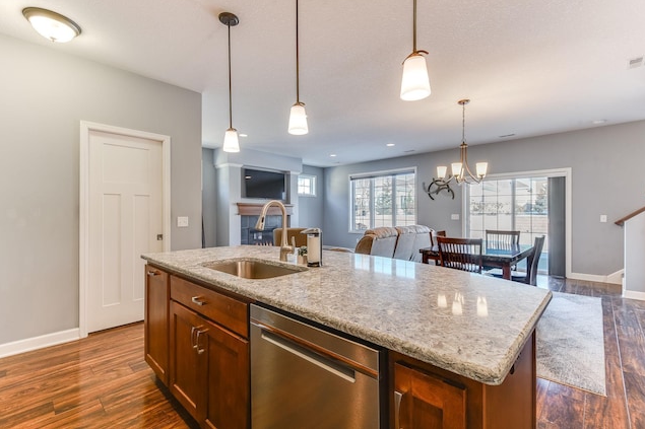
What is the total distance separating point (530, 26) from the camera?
7.39ft

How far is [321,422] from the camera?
97 cm

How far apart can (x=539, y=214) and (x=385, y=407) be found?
6.19 metres

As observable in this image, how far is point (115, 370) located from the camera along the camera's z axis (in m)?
2.21

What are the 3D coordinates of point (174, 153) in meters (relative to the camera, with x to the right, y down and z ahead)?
(-1.65, -0.68, 3.32)

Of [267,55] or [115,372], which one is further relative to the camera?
[267,55]

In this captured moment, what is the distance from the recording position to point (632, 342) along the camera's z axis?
2.70 m

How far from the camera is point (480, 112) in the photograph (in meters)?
4.13

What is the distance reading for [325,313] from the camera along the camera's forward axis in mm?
932

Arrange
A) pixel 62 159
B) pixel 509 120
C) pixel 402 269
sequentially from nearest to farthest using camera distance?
pixel 402 269
pixel 62 159
pixel 509 120

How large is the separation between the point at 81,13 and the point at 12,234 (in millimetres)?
1819

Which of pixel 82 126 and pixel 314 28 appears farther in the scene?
pixel 82 126

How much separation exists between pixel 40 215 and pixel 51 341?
110cm

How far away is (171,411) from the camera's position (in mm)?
1784

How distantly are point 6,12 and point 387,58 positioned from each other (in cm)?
290

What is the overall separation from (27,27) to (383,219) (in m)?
7.11

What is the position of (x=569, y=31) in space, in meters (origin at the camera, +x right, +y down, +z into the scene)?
(1.91, -1.42, 2.31)

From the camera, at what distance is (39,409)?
1.78 metres

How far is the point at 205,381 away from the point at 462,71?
3336mm

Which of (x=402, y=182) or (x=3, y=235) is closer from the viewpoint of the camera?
(x=3, y=235)

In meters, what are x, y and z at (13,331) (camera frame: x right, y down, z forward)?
(-2.54, 0.96, 2.46)

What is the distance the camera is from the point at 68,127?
2.68 m

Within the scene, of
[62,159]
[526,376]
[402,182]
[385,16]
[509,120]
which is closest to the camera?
[526,376]
